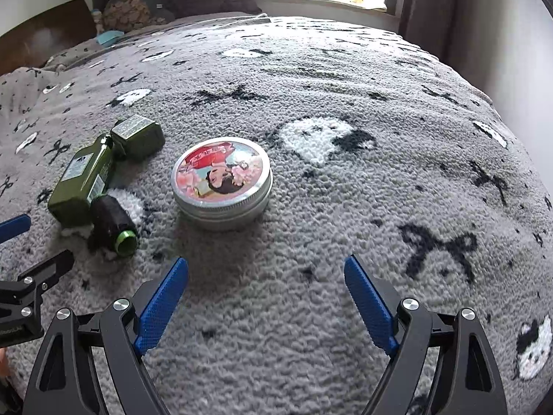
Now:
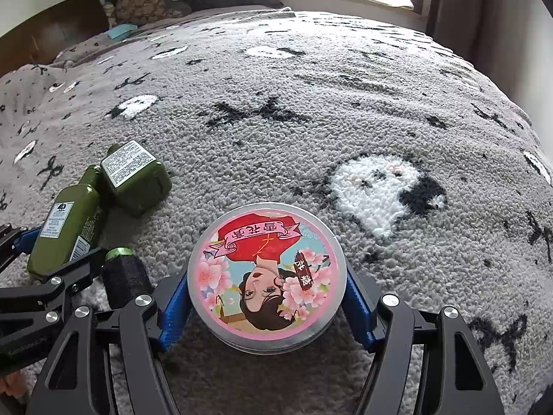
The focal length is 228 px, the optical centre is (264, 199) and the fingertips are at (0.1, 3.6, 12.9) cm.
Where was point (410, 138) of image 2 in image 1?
[347, 106]
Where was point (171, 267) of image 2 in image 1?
[164, 188]
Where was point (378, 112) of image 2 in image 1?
[324, 91]
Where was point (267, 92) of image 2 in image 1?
[237, 82]
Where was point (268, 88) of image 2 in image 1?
[238, 79]
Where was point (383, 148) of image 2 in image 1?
[323, 113]
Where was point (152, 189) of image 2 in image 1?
[152, 140]
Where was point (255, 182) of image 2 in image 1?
[225, 135]
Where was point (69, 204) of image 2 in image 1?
[88, 155]
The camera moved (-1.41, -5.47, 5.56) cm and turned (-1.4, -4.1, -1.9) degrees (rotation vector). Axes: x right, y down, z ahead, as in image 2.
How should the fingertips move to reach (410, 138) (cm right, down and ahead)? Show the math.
In image 1: (347, 106)
Lens distortion: too large to triangulate
Estimated depth ≈ 17.1 cm
Right of the camera ≈ 13.2 cm
Down from the camera ≈ -5.5 cm
Offset = (right, down, depth) − fingertips = (13.2, -5.5, 17.1) − (0.1, 3.6, 12.9) = (13.1, -9.1, 4.2) cm
Is that point where the fingertips would close? no
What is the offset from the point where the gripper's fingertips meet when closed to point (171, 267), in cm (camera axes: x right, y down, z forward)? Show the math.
In image 1: (164, 188)
Lens distortion: too large to triangulate
Estimated depth ≈ 11.9 cm
Right of the camera ≈ -5.3 cm
Down from the camera ≈ 4.0 cm
Offset = (right, down, depth) − fingertips = (-5.3, 4.0, 11.9) − (0.1, 3.6, 12.9) = (-5.4, 0.4, -1.0) cm
Is that point where the fingertips would close? no
